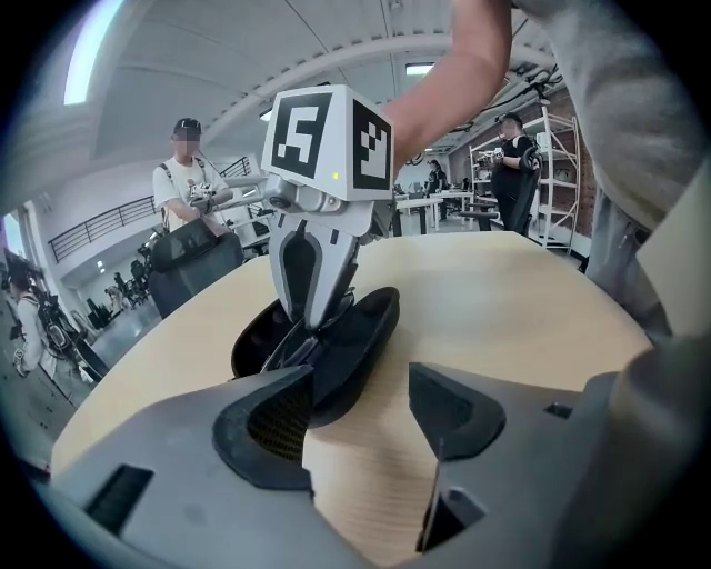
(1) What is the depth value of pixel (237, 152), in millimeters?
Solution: 2656mm
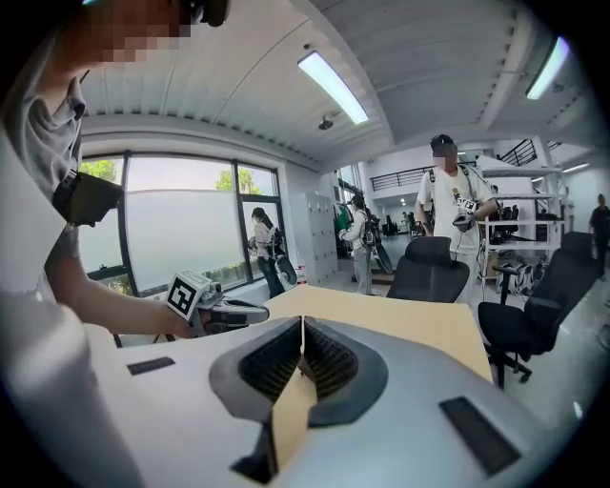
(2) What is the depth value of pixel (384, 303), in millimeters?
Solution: 614mm
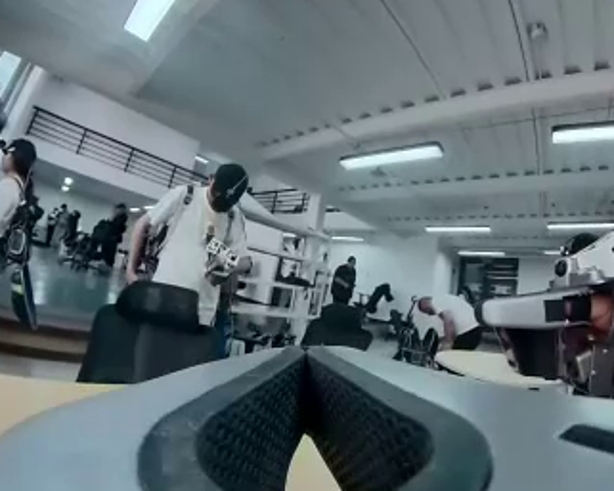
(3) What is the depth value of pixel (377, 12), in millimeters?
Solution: 1494mm
